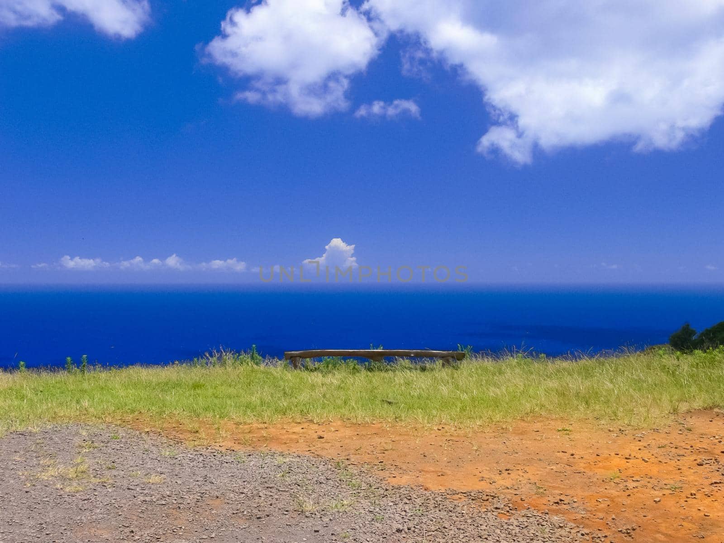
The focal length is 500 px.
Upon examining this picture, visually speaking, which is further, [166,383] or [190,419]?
[166,383]

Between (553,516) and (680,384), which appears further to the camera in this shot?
(680,384)

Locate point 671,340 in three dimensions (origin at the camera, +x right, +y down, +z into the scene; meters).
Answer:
(10.15, 2.28, 16.55)

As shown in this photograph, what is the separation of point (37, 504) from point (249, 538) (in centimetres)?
223

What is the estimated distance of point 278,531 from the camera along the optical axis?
14.0 ft

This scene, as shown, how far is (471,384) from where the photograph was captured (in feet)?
34.2

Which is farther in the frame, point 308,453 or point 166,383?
point 166,383

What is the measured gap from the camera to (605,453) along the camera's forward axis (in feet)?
20.6

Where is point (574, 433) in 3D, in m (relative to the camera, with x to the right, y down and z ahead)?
(3.03, 2.31, 7.18)

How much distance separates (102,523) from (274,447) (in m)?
2.60

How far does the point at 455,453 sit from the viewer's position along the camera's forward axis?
641cm

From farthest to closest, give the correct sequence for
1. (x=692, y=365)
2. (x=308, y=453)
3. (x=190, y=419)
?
1. (x=692, y=365)
2. (x=190, y=419)
3. (x=308, y=453)

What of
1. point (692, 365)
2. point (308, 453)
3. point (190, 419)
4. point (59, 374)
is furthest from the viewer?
point (59, 374)

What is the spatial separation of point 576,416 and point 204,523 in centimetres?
595

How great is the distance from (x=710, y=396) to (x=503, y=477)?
17.7ft

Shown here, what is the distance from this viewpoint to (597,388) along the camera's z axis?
9.40 metres

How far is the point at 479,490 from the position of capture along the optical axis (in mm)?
5188

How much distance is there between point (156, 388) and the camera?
35.9 feet

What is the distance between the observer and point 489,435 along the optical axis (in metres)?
7.18

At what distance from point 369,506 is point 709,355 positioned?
32.3 feet

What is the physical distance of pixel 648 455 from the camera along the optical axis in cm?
616

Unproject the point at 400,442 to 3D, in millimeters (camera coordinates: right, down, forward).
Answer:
(528, 2338, 6895)

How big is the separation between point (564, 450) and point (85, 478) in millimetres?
5662
